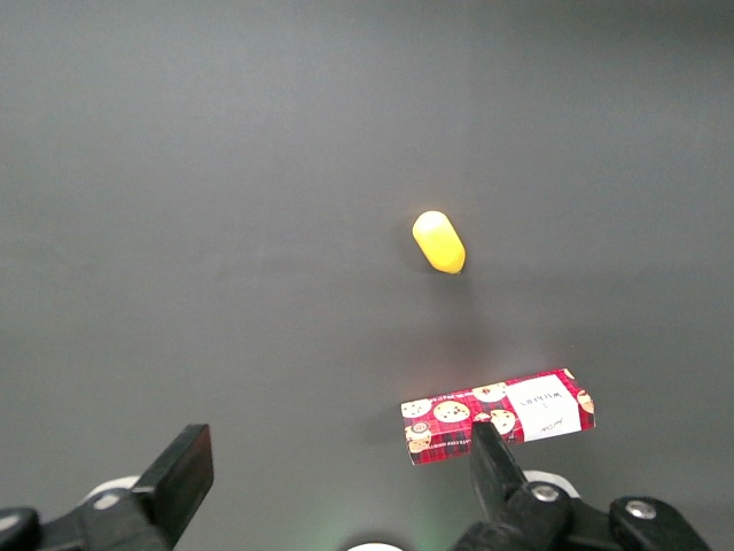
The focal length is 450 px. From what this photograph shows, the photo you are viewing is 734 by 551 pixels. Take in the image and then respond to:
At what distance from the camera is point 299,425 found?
644mm

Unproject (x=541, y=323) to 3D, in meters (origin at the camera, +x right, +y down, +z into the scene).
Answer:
(0.235, 0.057, 0.608)

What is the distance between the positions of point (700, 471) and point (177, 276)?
0.804 m

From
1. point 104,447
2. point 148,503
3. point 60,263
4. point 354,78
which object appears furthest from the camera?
point 104,447

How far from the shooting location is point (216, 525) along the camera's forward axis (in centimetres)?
68.7

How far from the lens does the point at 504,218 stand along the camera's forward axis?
1.893 feet

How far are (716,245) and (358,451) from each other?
565 mm

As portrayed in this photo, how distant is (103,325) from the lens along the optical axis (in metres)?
0.609

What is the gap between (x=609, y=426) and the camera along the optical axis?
2.113 ft

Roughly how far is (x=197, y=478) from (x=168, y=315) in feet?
1.736

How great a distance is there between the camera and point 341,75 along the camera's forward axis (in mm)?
536

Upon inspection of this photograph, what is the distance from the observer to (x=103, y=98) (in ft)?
1.791

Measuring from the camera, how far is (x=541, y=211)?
0.575 meters

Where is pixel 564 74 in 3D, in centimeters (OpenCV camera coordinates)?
(23.7, -25.2, 53.7)

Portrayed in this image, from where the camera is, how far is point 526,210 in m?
0.575

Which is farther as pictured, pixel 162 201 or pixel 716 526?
pixel 716 526

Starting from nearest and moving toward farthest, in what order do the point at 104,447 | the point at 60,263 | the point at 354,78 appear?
the point at 354,78, the point at 60,263, the point at 104,447

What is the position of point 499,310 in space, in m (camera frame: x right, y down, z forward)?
(0.175, 0.039, 0.603)

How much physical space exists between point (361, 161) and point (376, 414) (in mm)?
352

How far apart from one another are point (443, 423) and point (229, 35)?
0.544 m

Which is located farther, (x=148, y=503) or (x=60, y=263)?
(x=60, y=263)

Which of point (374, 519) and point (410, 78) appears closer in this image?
point (410, 78)

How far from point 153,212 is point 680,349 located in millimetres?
740
